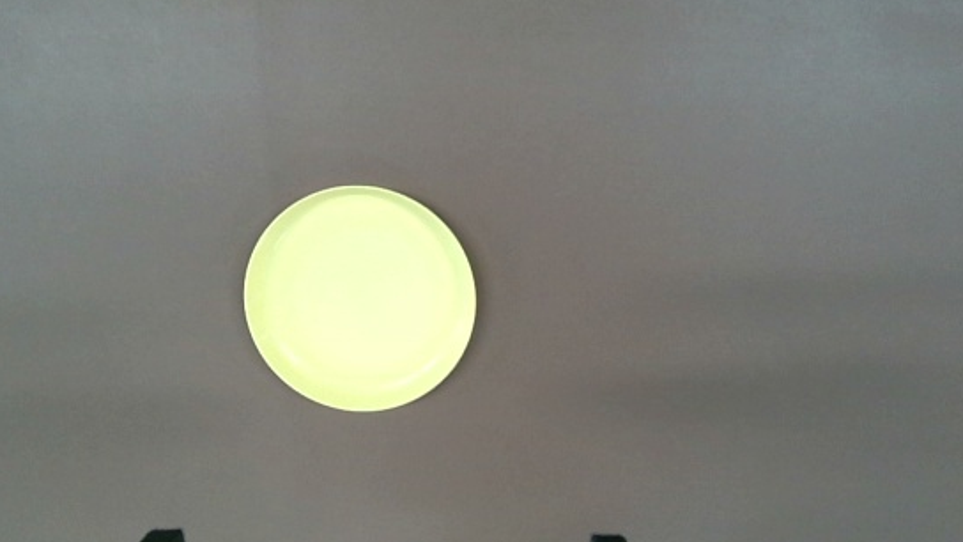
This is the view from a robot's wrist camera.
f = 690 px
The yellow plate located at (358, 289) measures 18.6 centimetres across.
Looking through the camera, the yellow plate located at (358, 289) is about 55.9 centimetres away.
